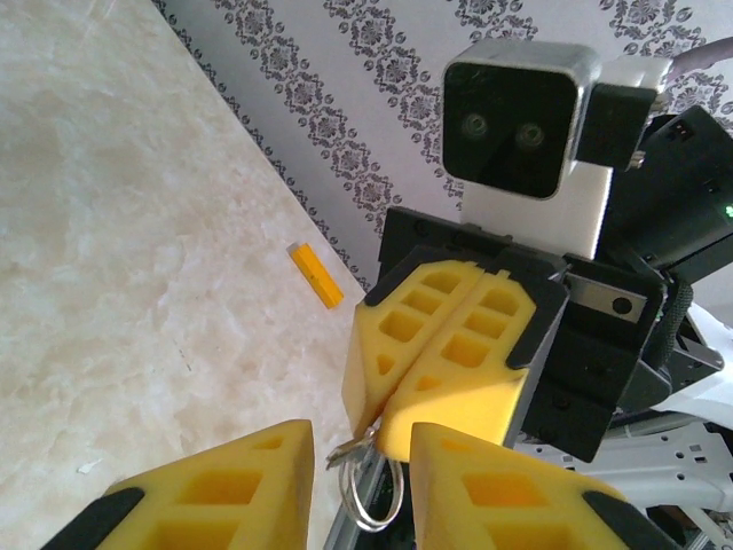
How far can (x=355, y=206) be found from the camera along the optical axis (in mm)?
720

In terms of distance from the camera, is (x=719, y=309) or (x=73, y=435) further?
(x=719, y=309)

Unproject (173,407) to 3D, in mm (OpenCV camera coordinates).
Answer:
(-156, 108, 377)

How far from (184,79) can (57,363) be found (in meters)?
0.414

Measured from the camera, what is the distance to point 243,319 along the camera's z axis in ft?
1.578

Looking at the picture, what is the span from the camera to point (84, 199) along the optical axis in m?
0.397

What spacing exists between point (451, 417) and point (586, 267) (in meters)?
0.086

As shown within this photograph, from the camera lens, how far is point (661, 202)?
0.629 ft

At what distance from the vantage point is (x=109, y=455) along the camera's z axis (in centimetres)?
32.3

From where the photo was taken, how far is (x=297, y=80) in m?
0.663

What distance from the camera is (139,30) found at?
1.823 ft

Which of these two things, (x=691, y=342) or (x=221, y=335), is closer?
(x=691, y=342)

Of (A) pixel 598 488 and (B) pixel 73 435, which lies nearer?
(A) pixel 598 488

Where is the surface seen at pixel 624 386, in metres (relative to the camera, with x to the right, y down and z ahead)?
(0.091, 0.037, 0.152)

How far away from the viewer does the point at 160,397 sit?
372 mm

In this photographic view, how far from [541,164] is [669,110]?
0.535 m

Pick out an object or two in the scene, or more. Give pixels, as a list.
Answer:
- thin wire ring (369, 504)

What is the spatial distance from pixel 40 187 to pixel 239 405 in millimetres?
255
